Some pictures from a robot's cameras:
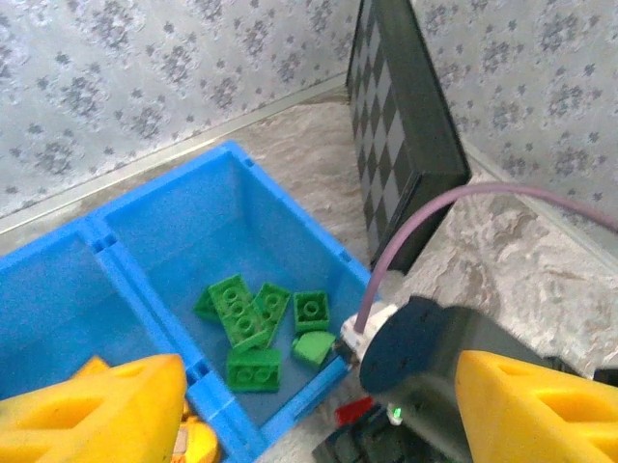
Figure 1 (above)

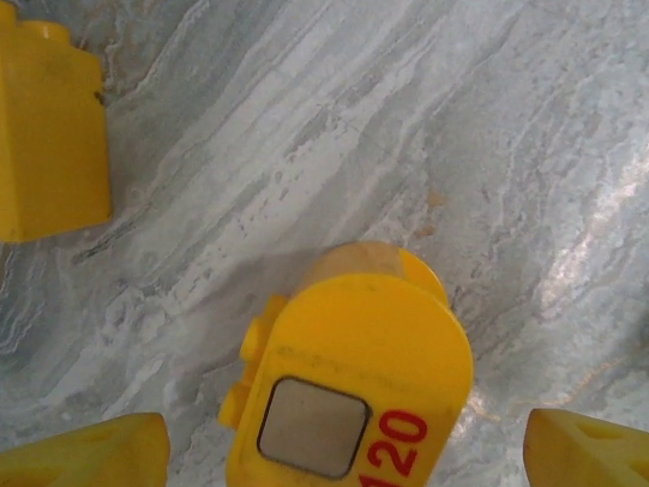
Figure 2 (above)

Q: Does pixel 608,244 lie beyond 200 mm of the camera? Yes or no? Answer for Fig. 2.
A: no
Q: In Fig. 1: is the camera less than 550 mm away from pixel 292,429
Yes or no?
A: yes
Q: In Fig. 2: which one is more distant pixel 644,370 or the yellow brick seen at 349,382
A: Pixel 644,370 is more distant.
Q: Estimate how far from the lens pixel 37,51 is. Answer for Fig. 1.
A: That's 363 mm.
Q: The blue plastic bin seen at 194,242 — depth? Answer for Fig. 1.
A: That's 434 mm.
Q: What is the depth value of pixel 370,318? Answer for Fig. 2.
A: Around 83 mm.
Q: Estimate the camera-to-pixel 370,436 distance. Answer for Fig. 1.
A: About 252 mm.
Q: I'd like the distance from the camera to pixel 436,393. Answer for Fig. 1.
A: Its depth is about 154 mm.
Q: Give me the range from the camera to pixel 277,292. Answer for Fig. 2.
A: Approximately 117 mm.
